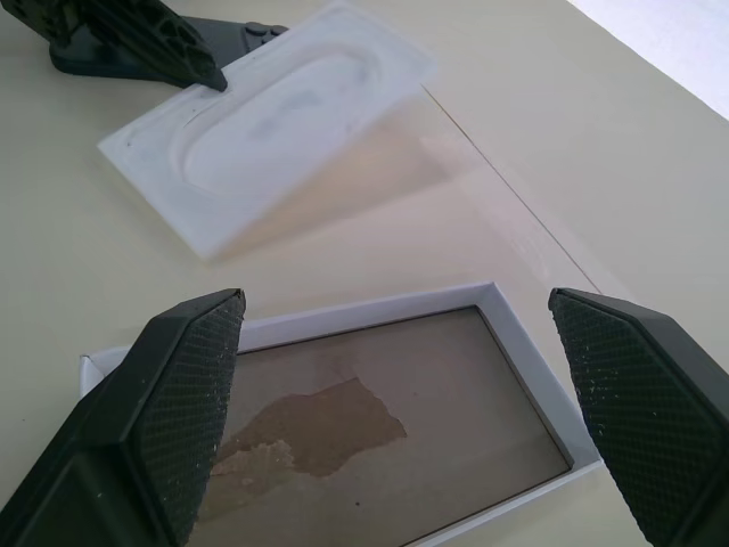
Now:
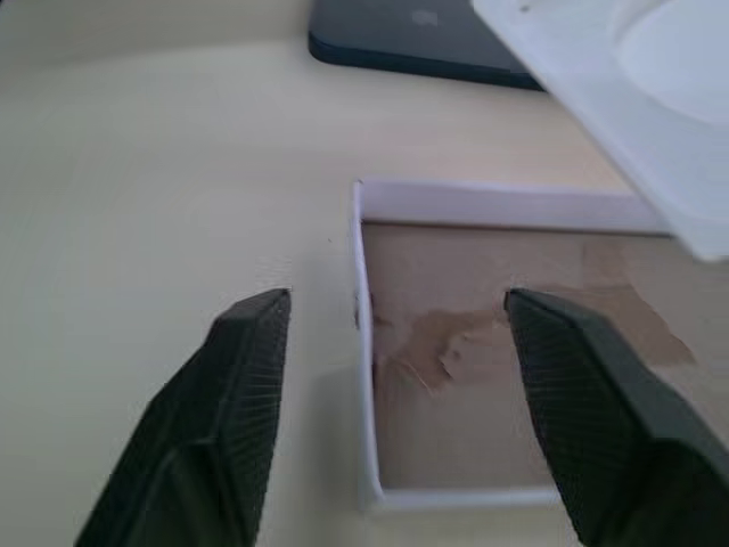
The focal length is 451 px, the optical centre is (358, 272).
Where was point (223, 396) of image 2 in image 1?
on the gripper
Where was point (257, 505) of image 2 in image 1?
on the gripper
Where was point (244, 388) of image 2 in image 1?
on the gripper
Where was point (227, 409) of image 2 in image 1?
on the gripper
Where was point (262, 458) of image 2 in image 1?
on the gripper
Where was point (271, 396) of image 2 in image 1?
on the gripper
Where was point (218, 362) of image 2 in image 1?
on the gripper
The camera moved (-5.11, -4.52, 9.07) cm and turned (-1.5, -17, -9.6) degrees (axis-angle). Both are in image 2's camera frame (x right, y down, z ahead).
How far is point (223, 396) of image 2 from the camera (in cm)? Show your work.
Match in image 1: it moves with the camera, so can't triangulate
Depth by eye ≈ 6.2 cm
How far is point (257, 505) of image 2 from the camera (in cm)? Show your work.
Match in image 1: it moves with the camera, so can't triangulate
Depth by eye ≈ 7.1 cm
